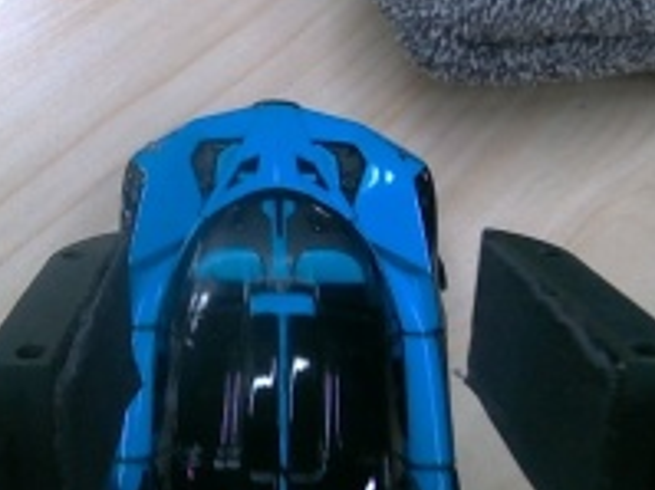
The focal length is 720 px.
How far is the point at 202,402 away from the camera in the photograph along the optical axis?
118 mm

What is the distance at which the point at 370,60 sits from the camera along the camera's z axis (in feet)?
0.667

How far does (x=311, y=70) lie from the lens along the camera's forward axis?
19.9 centimetres

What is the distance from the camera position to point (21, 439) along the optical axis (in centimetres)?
6.6

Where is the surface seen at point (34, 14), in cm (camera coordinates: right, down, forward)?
(-8.6, -6.8, 20.0)

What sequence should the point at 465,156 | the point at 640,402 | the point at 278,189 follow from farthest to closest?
the point at 465,156 → the point at 278,189 → the point at 640,402

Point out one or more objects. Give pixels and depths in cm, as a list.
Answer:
- car (284, 340): 12.3 cm

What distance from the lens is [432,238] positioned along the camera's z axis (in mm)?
153

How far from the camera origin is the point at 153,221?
14.3 cm

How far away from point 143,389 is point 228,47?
0.111 metres

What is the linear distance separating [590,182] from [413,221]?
0.063m

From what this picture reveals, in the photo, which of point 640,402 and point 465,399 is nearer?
point 640,402

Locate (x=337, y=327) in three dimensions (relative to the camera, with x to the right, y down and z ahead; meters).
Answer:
(0.001, 0.015, 0.128)

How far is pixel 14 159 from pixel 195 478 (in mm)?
105

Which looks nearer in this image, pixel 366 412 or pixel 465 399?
pixel 366 412

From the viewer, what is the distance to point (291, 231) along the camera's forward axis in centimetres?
14.6

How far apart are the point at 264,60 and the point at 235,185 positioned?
6.1 centimetres

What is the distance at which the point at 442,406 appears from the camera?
13.4cm
